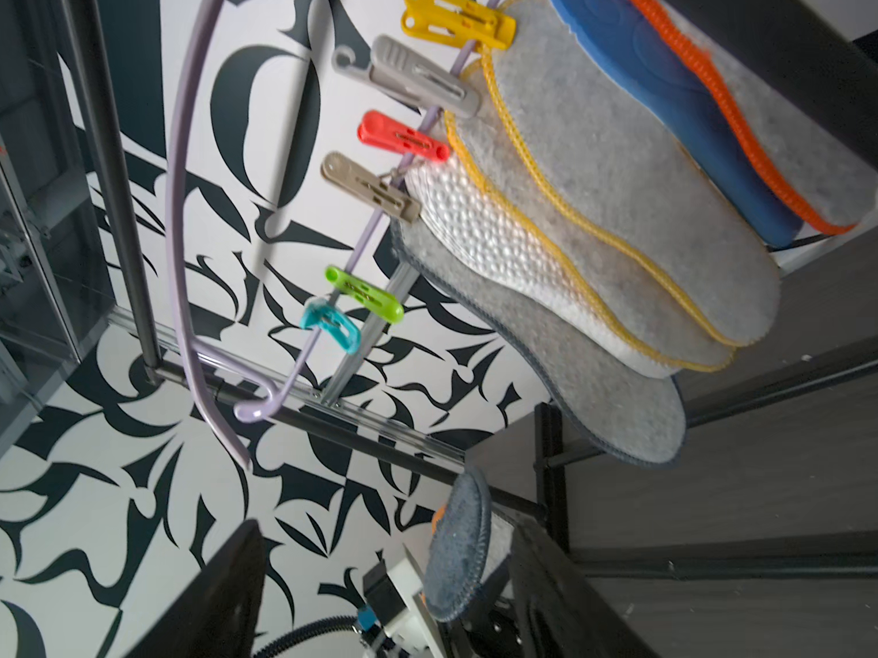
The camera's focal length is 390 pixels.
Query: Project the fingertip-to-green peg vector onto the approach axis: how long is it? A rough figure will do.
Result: 5 in
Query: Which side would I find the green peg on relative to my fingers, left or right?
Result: left
